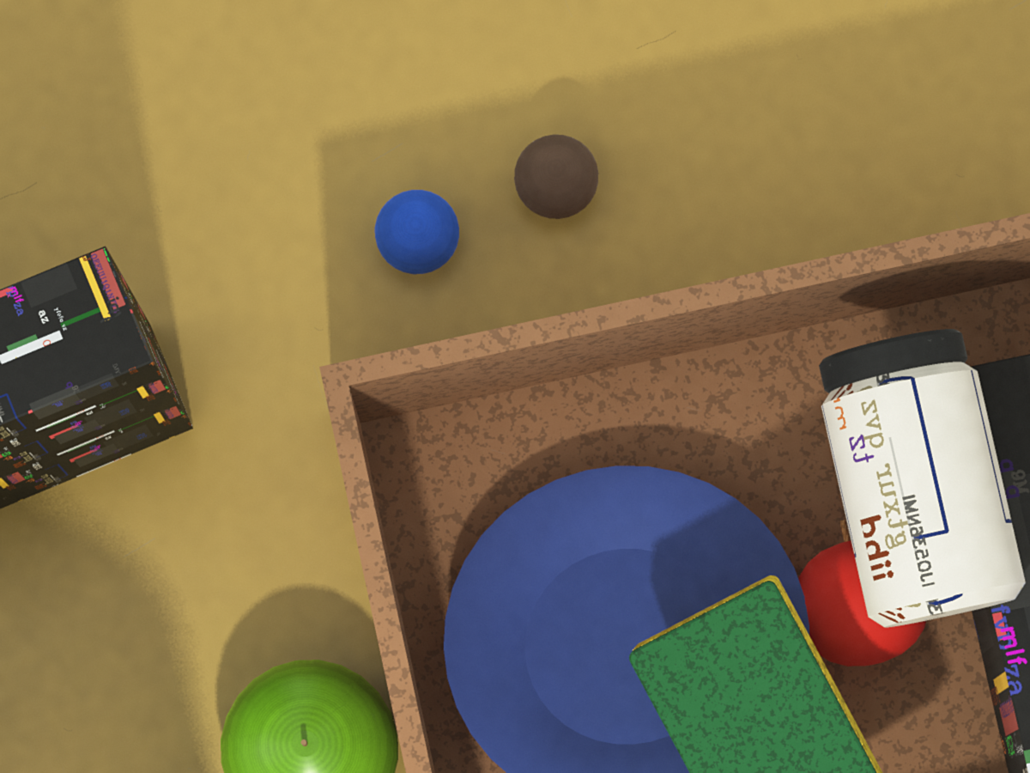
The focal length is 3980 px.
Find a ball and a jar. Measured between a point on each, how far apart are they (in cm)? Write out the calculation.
Ball: pixel (416, 232), depth ~ 185.0 cm
Jar: pixel (919, 478), depth ~ 173.3 cm
Gap in the image plane ~ 24.9 cm
Depth gap = 185.0 - 173.3 = 11.7 cm
Straight-line distance = sqrt(gap in the image plane**2 + depth gap**2) = sqrt(24.9**2 + 11.7**2) = 27.5 cm
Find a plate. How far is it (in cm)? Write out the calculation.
Position in the image: (589, 610)
Edge pixels: (492, 759), (725, 493)
Size in the image = sqrt((725 - 492)**2 + (759 - 493)**2) = 354 px
Actual size ~ 16.5 cm
Distance from the camera = focal length * actual size / size in the image = 3980 * 16.5 / 354 = 185.5 cm
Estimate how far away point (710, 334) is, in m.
1.840
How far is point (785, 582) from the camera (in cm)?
181.8
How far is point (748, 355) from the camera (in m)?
1.878
